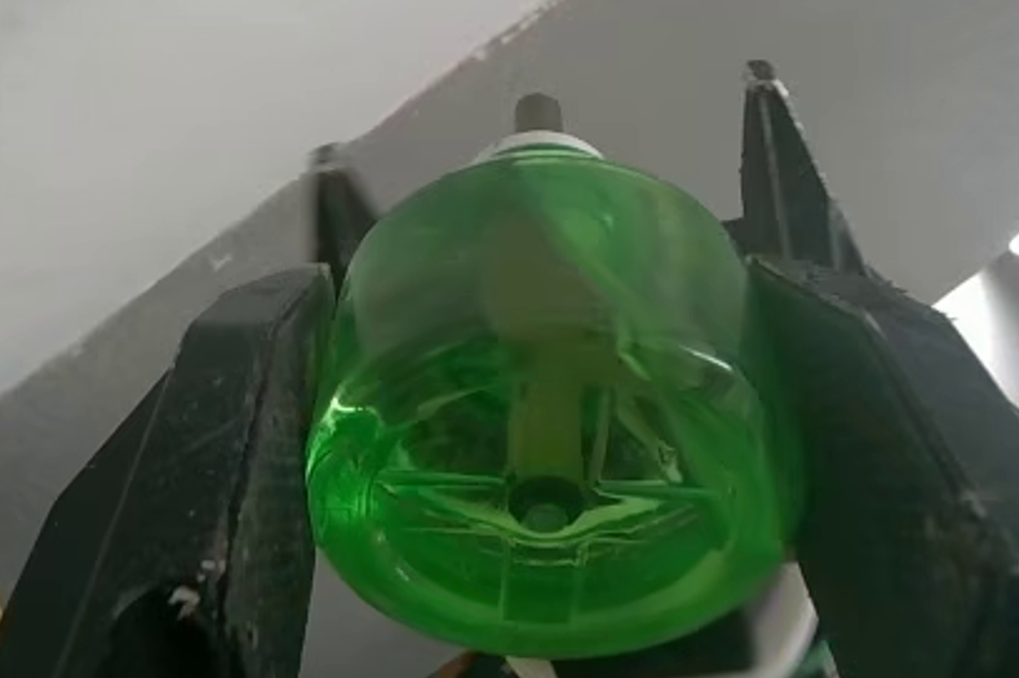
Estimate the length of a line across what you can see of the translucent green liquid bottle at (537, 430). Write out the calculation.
Physical span: about 4.9 cm
Opposite edges: (466, 168), (599, 653)
Span in pixels = sqrt((599 - 466)^2 + (653 - 168)^2) = 503 px
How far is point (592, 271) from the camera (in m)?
0.086
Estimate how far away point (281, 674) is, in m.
0.074
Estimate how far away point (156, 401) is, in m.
0.074
